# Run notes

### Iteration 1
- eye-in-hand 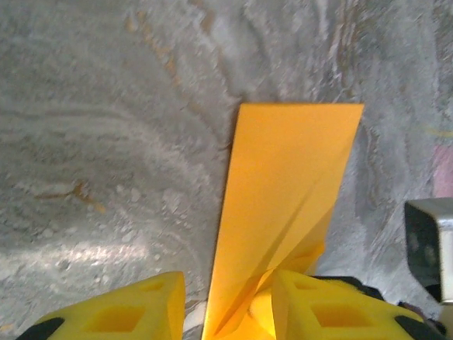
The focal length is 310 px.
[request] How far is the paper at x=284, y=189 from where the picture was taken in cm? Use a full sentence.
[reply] From where the picture was taken, the paper at x=284, y=189 is about 15.8 centimetres away.

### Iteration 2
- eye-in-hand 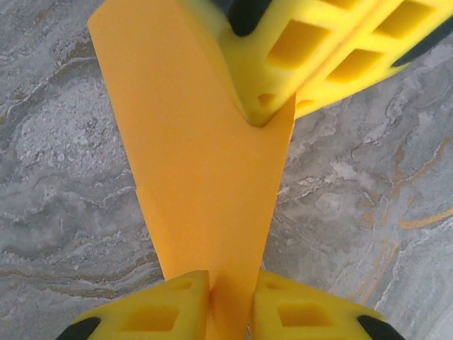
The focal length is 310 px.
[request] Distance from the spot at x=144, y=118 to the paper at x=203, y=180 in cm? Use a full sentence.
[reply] The spot at x=144, y=118 lies at a distance from the paper at x=203, y=180 of about 4.3 centimetres.

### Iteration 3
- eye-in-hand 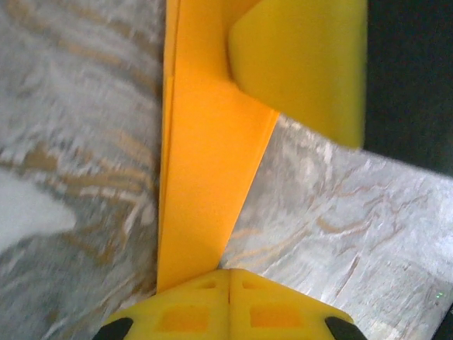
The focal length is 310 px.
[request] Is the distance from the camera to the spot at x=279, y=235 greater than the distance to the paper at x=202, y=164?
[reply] yep
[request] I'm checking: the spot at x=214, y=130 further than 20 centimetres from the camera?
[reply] nope
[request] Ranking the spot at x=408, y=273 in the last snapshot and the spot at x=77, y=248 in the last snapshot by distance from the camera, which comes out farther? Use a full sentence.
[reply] Comparing the spot at x=77, y=248 in the last snapshot and the spot at x=408, y=273 in the last snapshot, the more distant object is the spot at x=408, y=273 in the last snapshot.
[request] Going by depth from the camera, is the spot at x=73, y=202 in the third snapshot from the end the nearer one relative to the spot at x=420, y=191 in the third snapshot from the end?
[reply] yep
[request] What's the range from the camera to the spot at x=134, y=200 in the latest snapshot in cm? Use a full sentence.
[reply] The distance from the camera to the spot at x=134, y=200 in the latest snapshot comes out to 7.0 centimetres.
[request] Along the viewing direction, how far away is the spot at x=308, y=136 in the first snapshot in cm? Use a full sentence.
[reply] Relative to the camera, the spot at x=308, y=136 in the first snapshot sits at a depth of 15.2 centimetres.
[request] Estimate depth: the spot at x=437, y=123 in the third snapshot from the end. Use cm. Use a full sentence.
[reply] The range from the camera to the spot at x=437, y=123 in the third snapshot from the end is 26.2 centimetres.
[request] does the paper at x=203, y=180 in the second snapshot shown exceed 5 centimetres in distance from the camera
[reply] yep
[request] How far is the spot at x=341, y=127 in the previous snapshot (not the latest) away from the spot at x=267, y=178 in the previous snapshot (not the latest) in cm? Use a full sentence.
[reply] The 3D distance between the spot at x=341, y=127 in the previous snapshot (not the latest) and the spot at x=267, y=178 in the previous snapshot (not the latest) comes to 5.0 centimetres.
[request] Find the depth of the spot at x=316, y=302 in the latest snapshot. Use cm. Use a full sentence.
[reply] From the look of it, the spot at x=316, y=302 in the latest snapshot is 6.9 centimetres from the camera.
